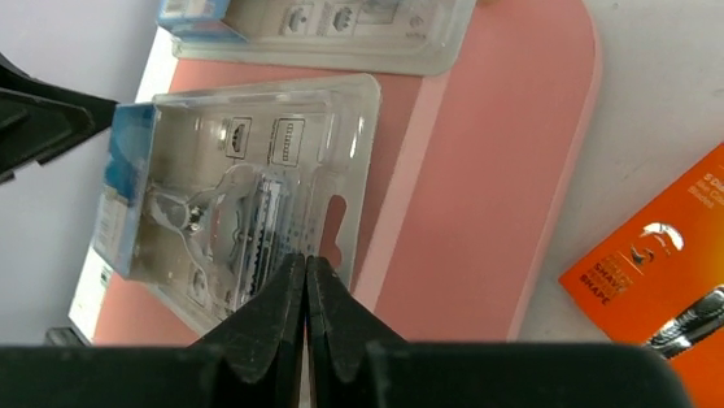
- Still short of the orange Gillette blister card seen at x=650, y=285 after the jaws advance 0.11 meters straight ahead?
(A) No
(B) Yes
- A
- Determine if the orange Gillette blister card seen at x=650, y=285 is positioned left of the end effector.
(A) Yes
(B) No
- B
